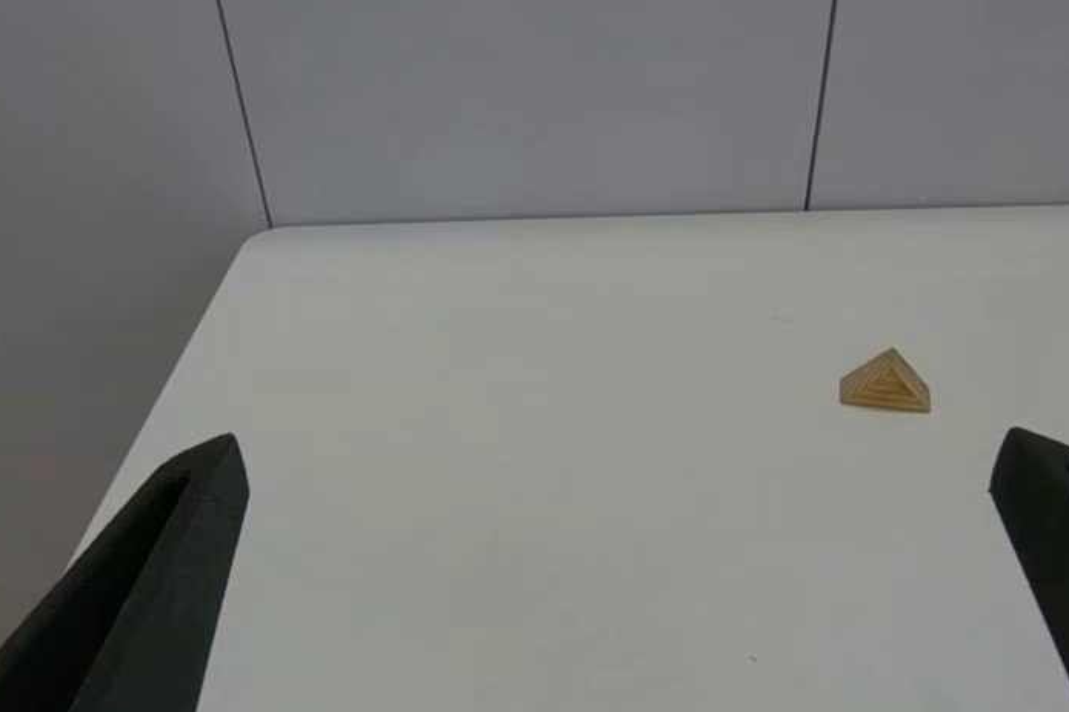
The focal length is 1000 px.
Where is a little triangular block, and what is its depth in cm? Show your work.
Pixel: (886, 386)
Endpoints: (847, 374), (924, 382)
Span in the image = sqrt((924 - 847)^2 + (382 - 374)^2) = 77 px
Real span ≈ 4.1 cm
Depth = focal length * real span / span in the image = 1000 * 4.1 / 77 = 53.2 cm
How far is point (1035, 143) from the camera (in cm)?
69.0
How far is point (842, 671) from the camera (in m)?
0.41
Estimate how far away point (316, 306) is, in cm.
63.4
